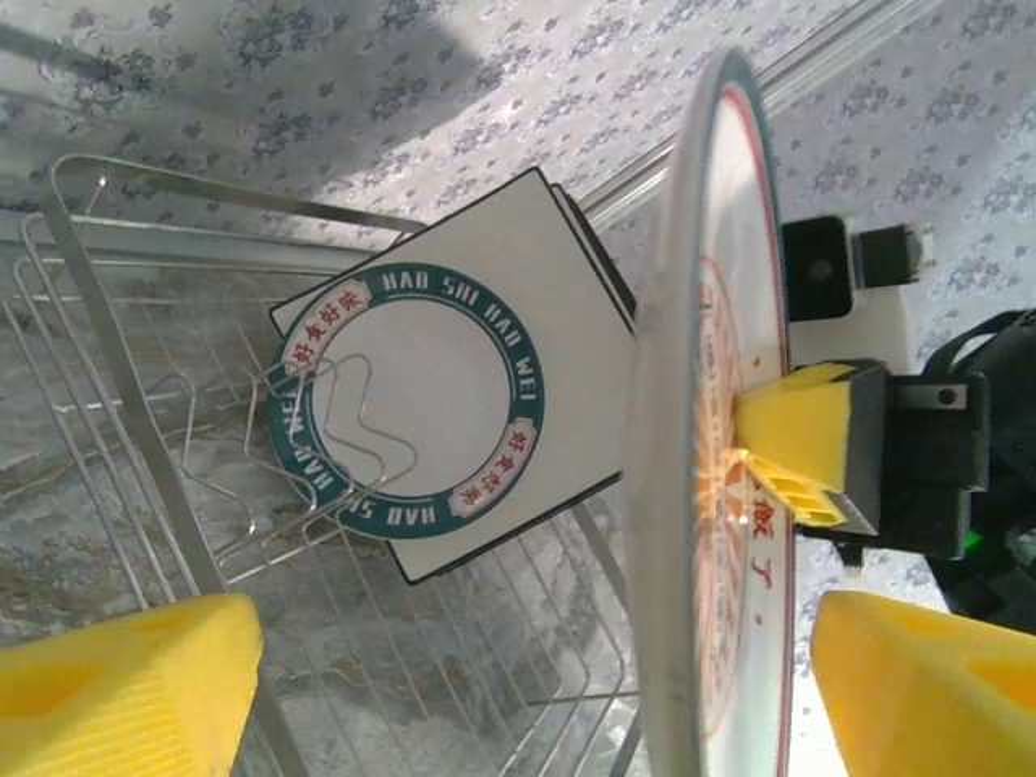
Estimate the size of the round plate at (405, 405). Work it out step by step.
Actual size: about 18.1 cm
Opposite edges: (267, 401), (543, 401)
Apparent size = 543 - 267 = 276 px
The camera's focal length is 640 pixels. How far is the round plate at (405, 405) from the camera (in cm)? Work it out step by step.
Depth = focal length * actual size / apparent size = 640 * 18.1 / 276 = 42.0 cm
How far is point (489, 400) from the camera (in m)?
0.422
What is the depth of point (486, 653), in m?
0.500
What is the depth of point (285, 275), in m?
0.518
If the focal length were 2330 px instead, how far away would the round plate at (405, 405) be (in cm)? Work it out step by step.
Depth = focal length * actual size / apparent size = 2330 * 18.1 / 276 = 152.8 cm
